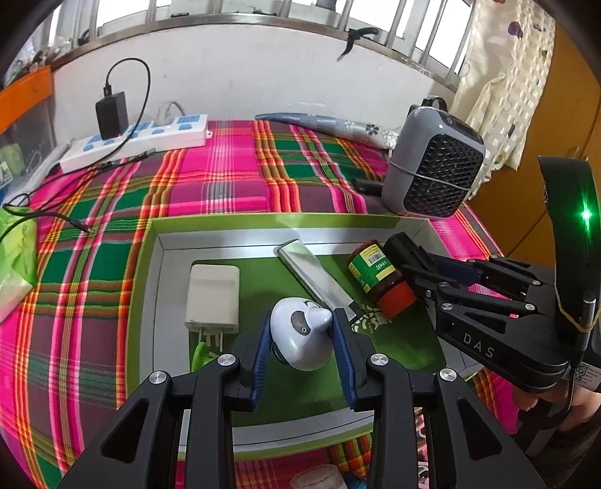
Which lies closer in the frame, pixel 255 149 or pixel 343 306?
pixel 343 306

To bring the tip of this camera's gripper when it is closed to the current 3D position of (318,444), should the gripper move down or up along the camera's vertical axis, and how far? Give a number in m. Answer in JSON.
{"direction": "down", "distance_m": 0.051}

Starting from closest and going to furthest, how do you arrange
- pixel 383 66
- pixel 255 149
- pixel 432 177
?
1. pixel 432 177
2. pixel 255 149
3. pixel 383 66

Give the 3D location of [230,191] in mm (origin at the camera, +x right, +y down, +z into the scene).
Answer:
(-68, -62, 212)

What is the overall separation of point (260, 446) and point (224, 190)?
0.698 ft

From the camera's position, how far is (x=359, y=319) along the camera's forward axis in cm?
16.1

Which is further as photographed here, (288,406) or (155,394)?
(288,406)

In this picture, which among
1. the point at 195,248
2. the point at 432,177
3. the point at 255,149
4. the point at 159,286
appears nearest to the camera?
the point at 159,286

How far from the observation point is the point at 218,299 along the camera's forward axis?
0.128 metres

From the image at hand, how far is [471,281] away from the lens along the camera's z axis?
5.46 inches

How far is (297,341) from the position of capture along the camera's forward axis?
0.341 ft

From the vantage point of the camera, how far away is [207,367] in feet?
0.230

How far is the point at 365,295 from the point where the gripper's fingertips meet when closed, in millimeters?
67

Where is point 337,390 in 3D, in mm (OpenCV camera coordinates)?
(23, 84, 127)

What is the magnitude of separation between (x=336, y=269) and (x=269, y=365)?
0.092 meters

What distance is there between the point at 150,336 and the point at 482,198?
1.145 meters

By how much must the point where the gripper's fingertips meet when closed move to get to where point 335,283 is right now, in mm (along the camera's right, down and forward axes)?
(25, -15, 32)

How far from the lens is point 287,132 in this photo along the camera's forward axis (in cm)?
34.7

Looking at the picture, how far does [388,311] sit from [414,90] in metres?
0.668

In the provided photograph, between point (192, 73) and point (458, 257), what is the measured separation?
0.563 meters

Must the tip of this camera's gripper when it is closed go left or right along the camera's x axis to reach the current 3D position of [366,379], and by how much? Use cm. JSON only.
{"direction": "right", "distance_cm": 2.4}

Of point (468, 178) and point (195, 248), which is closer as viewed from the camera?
point (195, 248)

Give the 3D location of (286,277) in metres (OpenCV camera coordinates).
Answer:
(-0.010, 0.016, 0.170)

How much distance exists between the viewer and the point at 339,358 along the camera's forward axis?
88 mm

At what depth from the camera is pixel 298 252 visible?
0.570ft

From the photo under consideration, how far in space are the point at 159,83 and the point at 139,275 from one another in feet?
1.494

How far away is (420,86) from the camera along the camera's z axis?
1.550 feet
